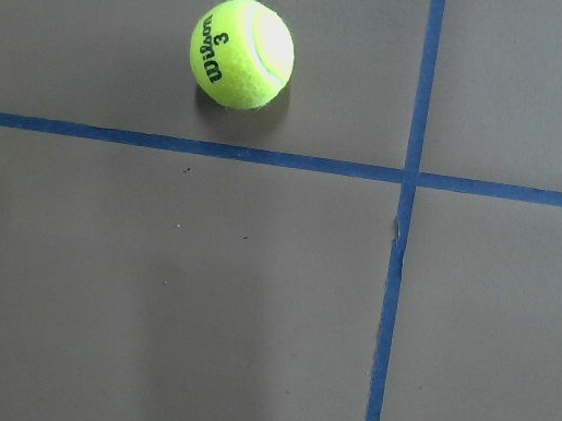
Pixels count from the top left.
Question: How much distance separates the camera from the spot at pixel (561, 203)? Give it in centimetres.
Answer: 35.4

Question: The spot at pixel (150, 286) from the spot at pixel (57, 335), distance? Give it in centimetres.
Answer: 8.0

Question: Estimate how far the spot at pixel (545, 39) lies from the spot at pixel (561, 203) in the physical scene. Give it in centimetres.
Answer: 11.5

Question: camera to the spot at pixel (533, 358) distance pls
Give it in centimetres.
Answer: 36.0

Question: distance from camera to the spot at pixel (545, 39)? Give it in centimetres.
Answer: 35.1

